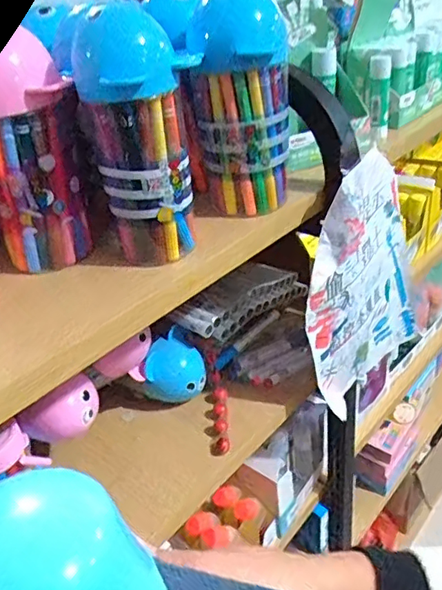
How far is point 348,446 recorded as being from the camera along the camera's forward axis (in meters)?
0.760

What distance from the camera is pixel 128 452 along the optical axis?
617 millimetres

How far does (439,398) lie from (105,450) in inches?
40.91

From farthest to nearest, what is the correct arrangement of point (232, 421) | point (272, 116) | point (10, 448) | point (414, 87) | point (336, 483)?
point (336, 483) → point (414, 87) → point (232, 421) → point (272, 116) → point (10, 448)

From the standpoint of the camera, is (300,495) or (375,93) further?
(300,495)

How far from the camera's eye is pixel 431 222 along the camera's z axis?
0.849m

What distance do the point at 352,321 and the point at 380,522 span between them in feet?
2.888

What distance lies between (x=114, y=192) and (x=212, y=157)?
0.115m

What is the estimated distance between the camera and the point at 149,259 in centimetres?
45.9

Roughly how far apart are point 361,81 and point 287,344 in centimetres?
35.7

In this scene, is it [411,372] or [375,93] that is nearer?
[375,93]

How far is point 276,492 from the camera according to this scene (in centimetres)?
71.1

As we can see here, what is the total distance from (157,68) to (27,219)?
162 mm

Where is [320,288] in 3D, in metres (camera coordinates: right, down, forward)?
(0.104, -0.006, 0.549)

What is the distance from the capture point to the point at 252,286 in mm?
682

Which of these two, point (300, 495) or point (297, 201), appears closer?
point (297, 201)

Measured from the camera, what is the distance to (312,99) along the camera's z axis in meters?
0.510

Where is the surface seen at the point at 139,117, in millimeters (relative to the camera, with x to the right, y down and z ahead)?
(-61, -134, 398)

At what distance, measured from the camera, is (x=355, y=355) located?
65.5cm

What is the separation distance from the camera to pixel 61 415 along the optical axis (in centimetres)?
52.8

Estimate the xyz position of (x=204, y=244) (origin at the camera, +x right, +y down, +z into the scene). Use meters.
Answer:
(-0.015, -0.046, 0.478)

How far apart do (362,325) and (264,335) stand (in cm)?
13.2

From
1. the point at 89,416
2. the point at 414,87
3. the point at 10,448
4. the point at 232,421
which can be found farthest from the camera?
the point at 414,87
